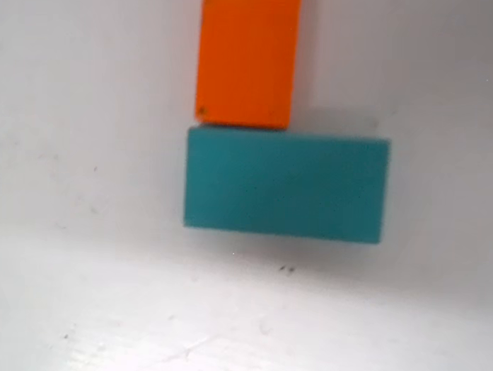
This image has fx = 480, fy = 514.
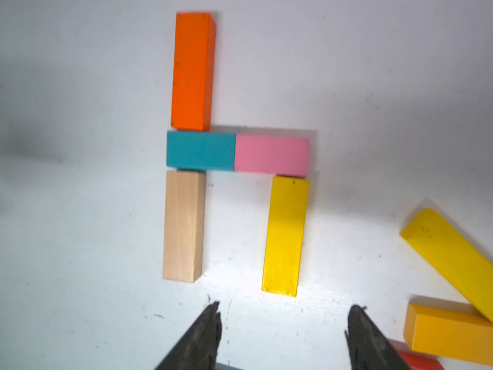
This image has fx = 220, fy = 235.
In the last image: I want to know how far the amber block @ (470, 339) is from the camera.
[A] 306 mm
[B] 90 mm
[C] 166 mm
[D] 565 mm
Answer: C
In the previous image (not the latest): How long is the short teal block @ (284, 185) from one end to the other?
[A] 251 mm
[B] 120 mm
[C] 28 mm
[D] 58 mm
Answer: D
